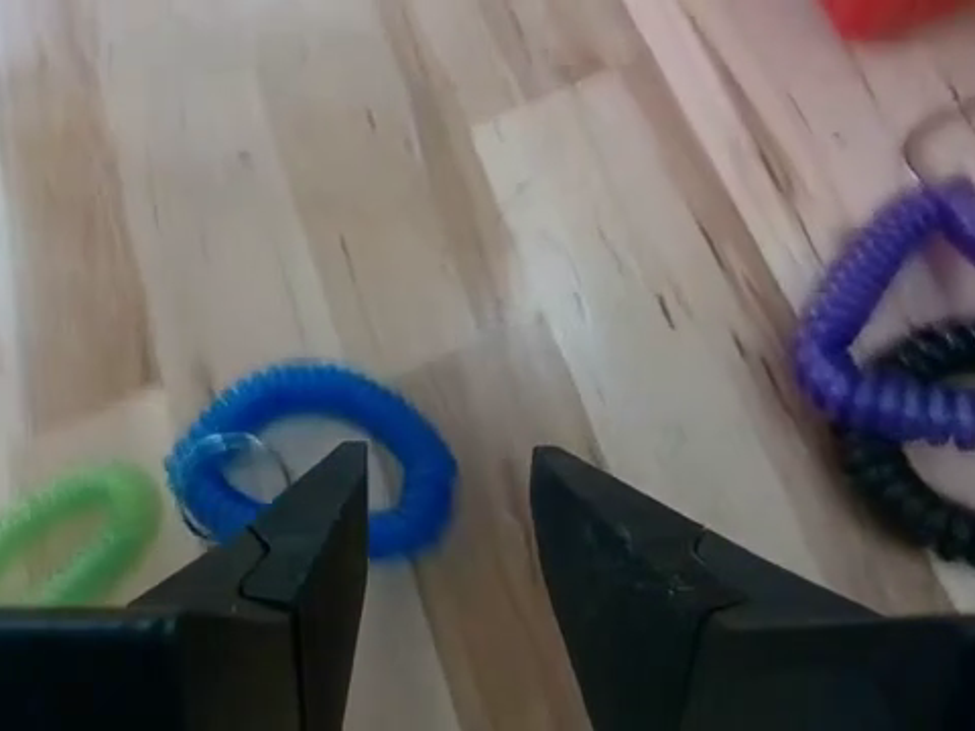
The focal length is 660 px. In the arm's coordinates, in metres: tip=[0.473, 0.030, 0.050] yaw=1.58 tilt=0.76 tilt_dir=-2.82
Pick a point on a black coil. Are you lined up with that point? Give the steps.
Black coil: pixel (951, 348)
Going straight down, the gripper lands at: (477, 510)
Gap right in the image ≈ 0.085 m
Gap up in the image ≈ 0.023 m
Image right, in the arm's axes = (cos(yaw), sin(yaw)) = (cos(1.58), sin(1.58)) = (-0.009, 1.000)
Image up, in the arm's axes = (-sin(yaw), cos(yaw)) = (-1.000, -0.009)
Move = gap right · image right + gap up · image up = 0.085 · (-0.009, 1.000) + 0.023 · (-1.000, -0.009) = (-0.024, 0.085) m
New position = tip + move = (0.473, 0.030) + (-0.024, 0.085) = (0.449, 0.115) m
Distance to move = √((-0.024)² + 0.085²) = 0.088 m
Lined up (within 0.02 m)? 0.088 ≥ 0.02, so no
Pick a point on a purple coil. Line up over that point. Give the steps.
Purple coil: pixel (880, 403)
Going straight down, the gripper lands at: (477, 510)
Gap right in the image ≈ 0.069 m
Gap up in the image ≈ 0.012 m
Image right, in the arm's axes = (cos(yaw), sin(yaw)) = (cos(1.58), sin(1.58)) = (-0.009, 1.000)
Image up, in the arm's axes = (-sin(yaw), cos(yaw)) = (-1.000, -0.009)
Move = gap right · image right + gap up · image up = 0.069 · (-0.009, 1.000) + 0.012 · (-1.000, -0.009) = (-0.013, 0.069) m
New position = tip + move = (0.473, 0.030) + (-0.013, 0.069) = (0.460, 0.099) m
Distance to move = √((-0.013)² + 0.069²) = 0.070 m
Lined up to begin with (within 0.02 m)? 0.070 ≥ 0.02, so no
